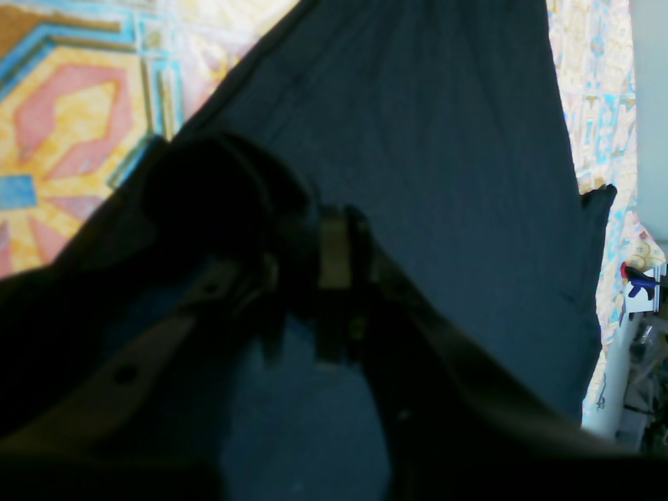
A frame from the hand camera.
the point at (11, 227) camera distance - 8.6 cm
farther object (the point at (637, 304) | the point at (25, 193)) - the point at (637, 304)
depth excess of the point at (622, 172) over the point at (547, 174) - 26.5 cm
